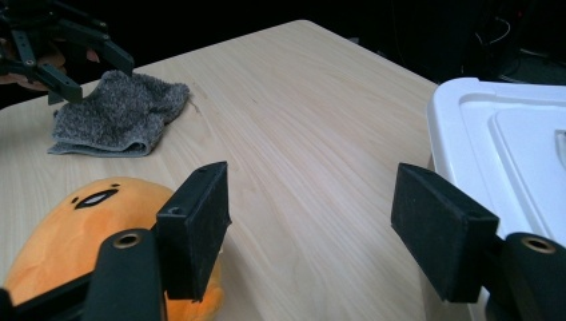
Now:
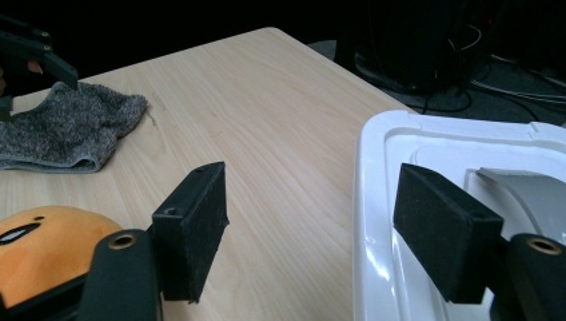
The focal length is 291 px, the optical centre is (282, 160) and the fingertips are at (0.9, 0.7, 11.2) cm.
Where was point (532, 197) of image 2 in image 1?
out of view
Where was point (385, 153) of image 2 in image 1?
[462, 116]
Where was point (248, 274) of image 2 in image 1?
[306, 251]
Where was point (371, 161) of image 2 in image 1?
[450, 123]
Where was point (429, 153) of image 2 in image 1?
[509, 116]
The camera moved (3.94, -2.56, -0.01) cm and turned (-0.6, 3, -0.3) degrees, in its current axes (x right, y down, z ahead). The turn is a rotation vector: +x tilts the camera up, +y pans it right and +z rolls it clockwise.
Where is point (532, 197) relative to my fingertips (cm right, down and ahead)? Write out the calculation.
Same point in image 1: out of view, so can't triangulate
Depth ≈ 13.7 cm
Right of the camera = (x - centre x) · depth / focal length = (532 - 282) · 13.7 / 291 = 11.8 cm
Down from the camera = (y - centre y) · depth / focal length = (197 - 160) · 13.7 / 291 = 1.7 cm
Offset = (right, down, depth) - fingertips = (11.8, 1.7, 13.7) - (0.9, 0.7, 11.2) = (10.9, 1.0, 2.5) cm
Between the fingers? no
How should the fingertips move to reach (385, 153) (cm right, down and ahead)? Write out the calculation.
Same point in image 1: (462, 116)
Lens distortion: small
With the camera's turn undone = (462, 116) rotated by (0.6, -3, 0.3) degrees = (442, 115)
Shift in x = 442 - 385 = 57 px
Pixels from centre = 442 - 282 = 160 px
Depth = (focal length · move right - pixels from centre · move ahead) / shift = (291 · 3.94 - 160 · (-0.01)) / 57 = (1146.54 - (-1.6)) / 57 = 1148.14 / 57 = 20.1 cm
Right of the camera = (x - centre x) · depth / focal length = (385 - 282) · 20.1 / 291 = 7.1 cm
Down from the camera = (y - centre y) · depth / focal length = (153 - 160) · 20.1 / 291 = -0.5 cm
Offset = (right, down, depth) - fingertips = (7.1, -0.5, 20.1) - (0.9, 0.7, 11.2) = (6.2, -1.2, 8.9) cm
Between the fingers? no
